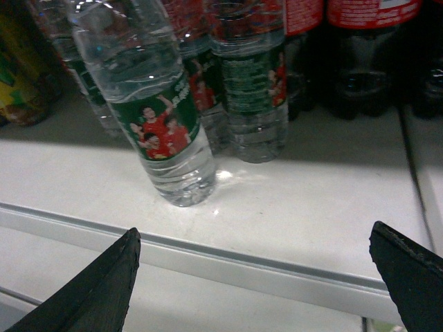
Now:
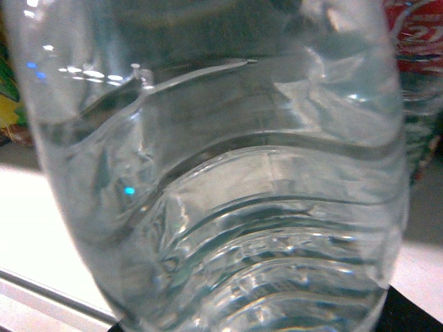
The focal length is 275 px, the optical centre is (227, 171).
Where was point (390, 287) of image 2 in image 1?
on the gripper
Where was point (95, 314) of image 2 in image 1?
[73, 218]
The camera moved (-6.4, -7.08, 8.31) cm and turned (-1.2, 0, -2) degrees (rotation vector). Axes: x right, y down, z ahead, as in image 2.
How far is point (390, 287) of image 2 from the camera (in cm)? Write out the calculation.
Match in image 1: it moves with the camera, so can't triangulate
Depth by eye ≈ 6.8 cm
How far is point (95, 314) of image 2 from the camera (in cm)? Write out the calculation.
Match in image 1: (73, 218)
Lens distortion: small
Corrected for the turn = (73, 218) rotated by (1.2, 0, 2) degrees = (72, 207)
Parallax in y = 207 − 314 = -107 px
Pixels from centre = 207 − 171 = 36 px
Depth = (focal length × move down − pixels from centre × move ahead) ÷ parallax = (275 × (-7.08) − 36 × 8.31) ÷ (-107) = (-1947 − 299.16) ÷ (-107) = -2246.16 ÷ (-107) = 21.0 cm
